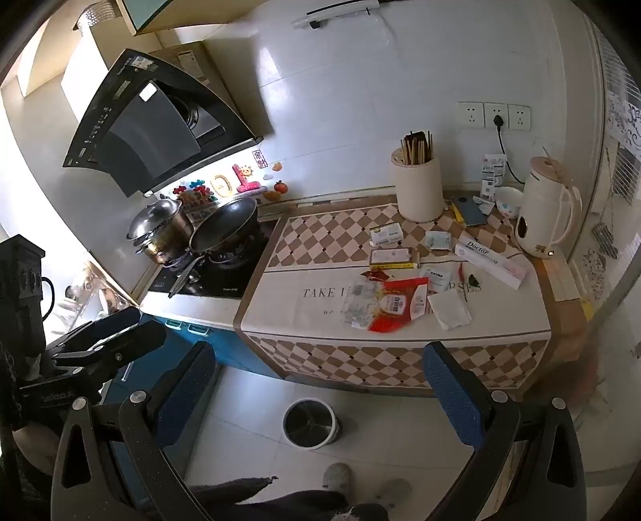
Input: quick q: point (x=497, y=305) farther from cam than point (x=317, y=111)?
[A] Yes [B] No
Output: B
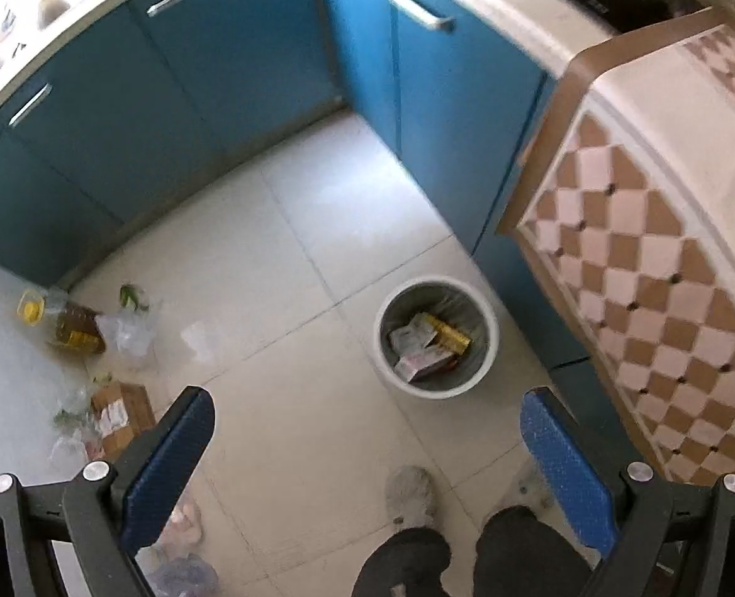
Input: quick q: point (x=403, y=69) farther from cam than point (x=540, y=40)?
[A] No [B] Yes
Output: B
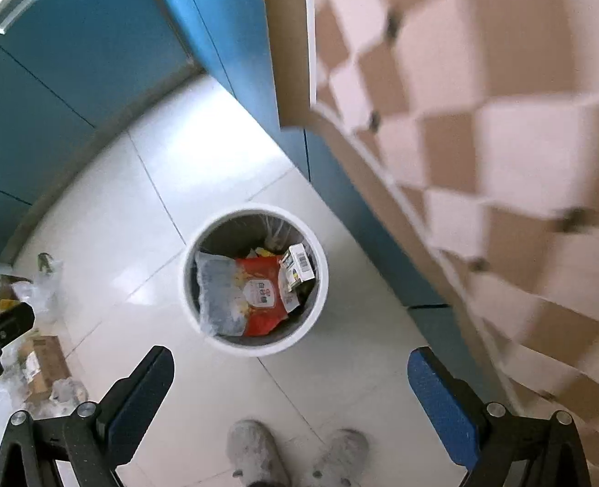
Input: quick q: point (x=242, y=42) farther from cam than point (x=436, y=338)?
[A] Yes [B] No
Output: B
